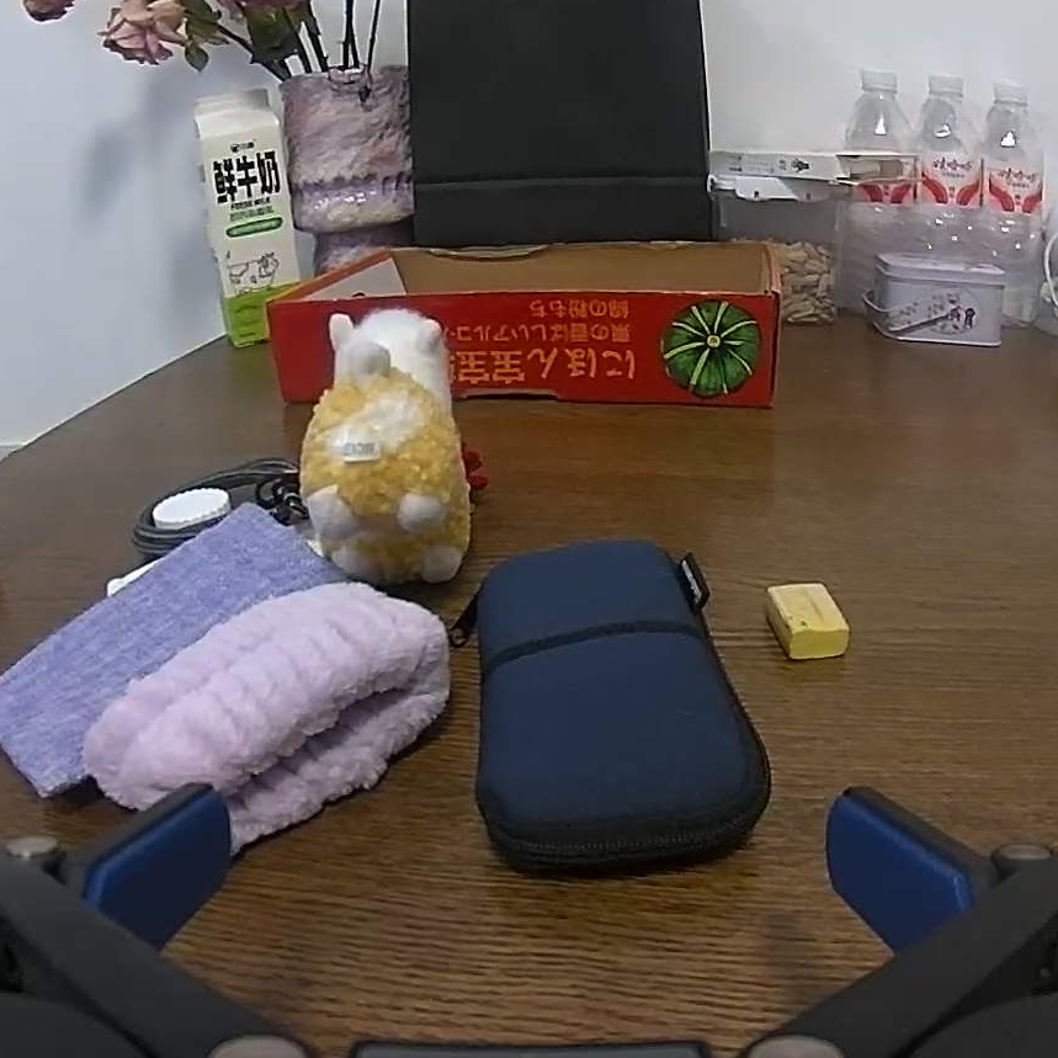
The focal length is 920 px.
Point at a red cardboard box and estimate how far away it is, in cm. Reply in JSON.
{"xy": [682, 324], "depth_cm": 51.5}
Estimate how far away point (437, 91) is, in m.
0.699
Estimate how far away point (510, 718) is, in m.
0.241
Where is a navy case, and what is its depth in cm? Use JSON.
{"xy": [621, 747], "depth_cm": 22.5}
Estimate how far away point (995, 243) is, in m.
0.699
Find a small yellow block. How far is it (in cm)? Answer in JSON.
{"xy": [806, 620], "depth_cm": 29.7}
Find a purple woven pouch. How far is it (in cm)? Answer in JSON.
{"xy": [46, 702], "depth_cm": 28.5}
